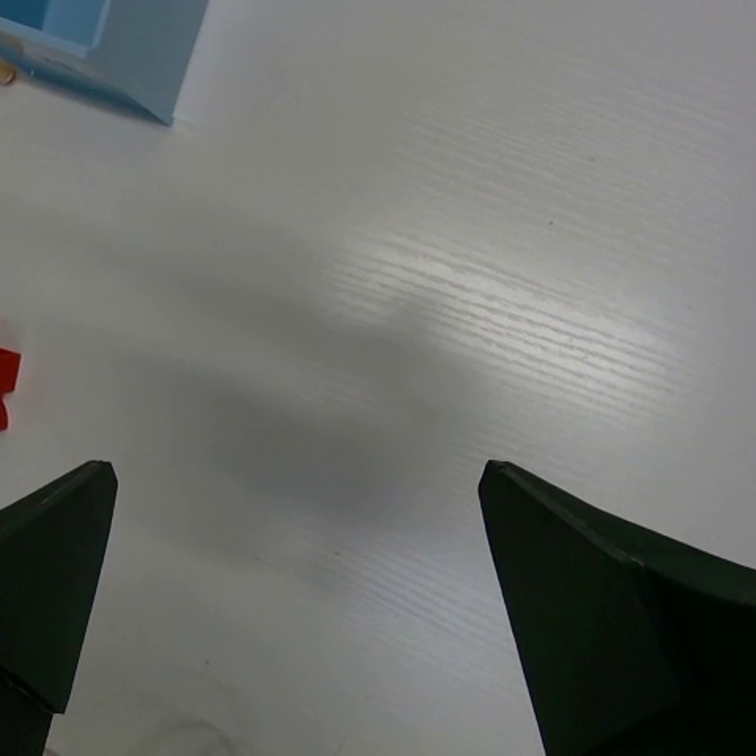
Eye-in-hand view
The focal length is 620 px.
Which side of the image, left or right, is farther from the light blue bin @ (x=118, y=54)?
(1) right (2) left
1
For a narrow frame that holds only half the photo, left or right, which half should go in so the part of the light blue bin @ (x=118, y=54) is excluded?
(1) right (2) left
1
